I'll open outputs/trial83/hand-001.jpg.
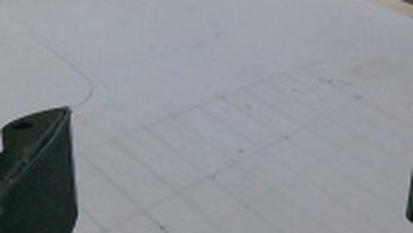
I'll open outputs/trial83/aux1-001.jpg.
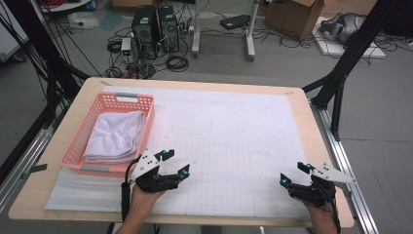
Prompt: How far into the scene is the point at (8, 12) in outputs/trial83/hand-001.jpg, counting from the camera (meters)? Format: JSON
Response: {"answer_m": 0.359}

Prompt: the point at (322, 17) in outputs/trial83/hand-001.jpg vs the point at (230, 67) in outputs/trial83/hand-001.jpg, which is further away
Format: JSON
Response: {"answer": "point at (322, 17) in outputs/trial83/hand-001.jpg"}

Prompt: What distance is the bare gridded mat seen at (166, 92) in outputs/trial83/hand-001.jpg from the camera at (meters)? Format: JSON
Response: {"answer_m": 0.299}

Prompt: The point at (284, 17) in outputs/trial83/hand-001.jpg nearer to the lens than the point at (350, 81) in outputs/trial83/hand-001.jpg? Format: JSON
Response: {"answer": false}

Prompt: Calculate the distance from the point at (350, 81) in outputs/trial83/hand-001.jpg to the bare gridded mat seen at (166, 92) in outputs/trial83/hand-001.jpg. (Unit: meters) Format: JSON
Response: {"answer_m": 0.133}

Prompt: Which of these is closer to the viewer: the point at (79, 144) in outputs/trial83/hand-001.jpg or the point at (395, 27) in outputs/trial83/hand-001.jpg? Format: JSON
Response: {"answer": "point at (79, 144) in outputs/trial83/hand-001.jpg"}

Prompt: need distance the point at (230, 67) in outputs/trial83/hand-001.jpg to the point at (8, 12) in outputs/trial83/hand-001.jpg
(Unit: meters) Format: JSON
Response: {"answer_m": 0.162}

